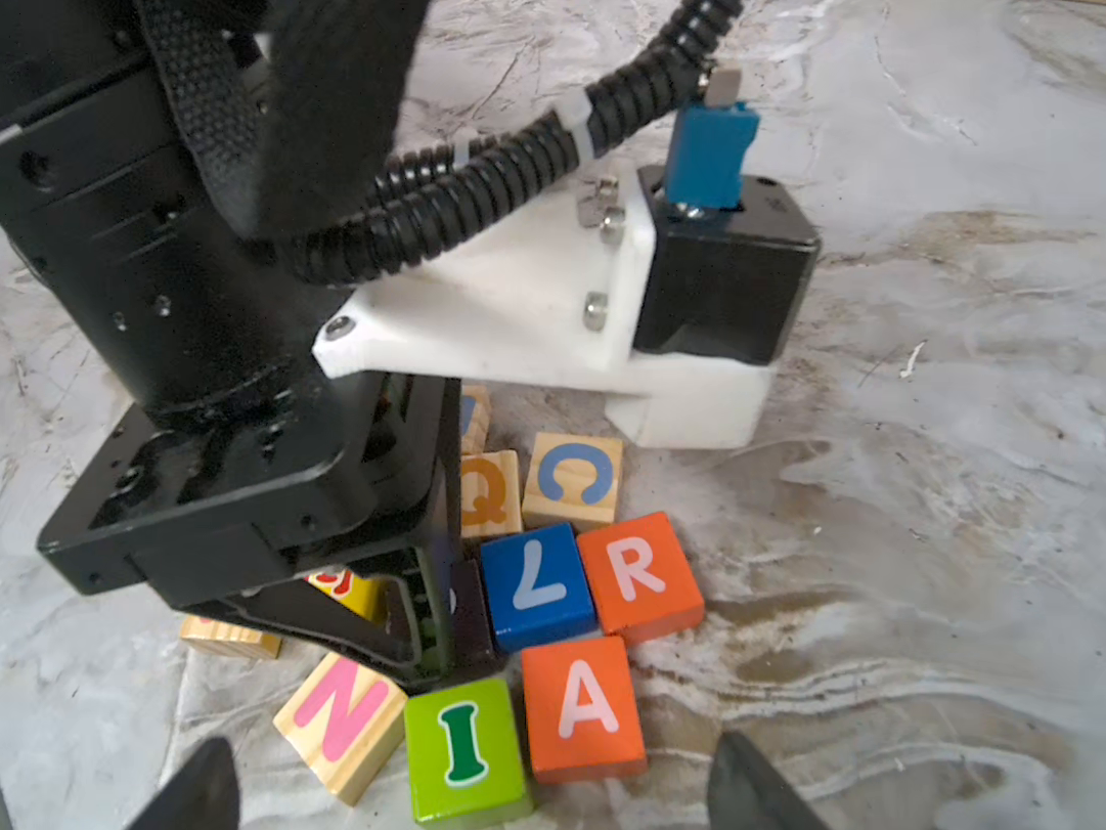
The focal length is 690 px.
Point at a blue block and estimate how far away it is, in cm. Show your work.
Position in the image: (533, 568)
Edges: (488, 599), (584, 577)
Apparent size = √((584 - 488)² + (599 - 577)²) = 98 px
Physical size ≈ 2.9 cm
Depth = focal length · physical size / apparent size = 690 · 2.9 / 98 = 20.4 cm
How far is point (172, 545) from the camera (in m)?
0.120
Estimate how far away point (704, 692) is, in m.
0.193
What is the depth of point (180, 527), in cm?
11.7
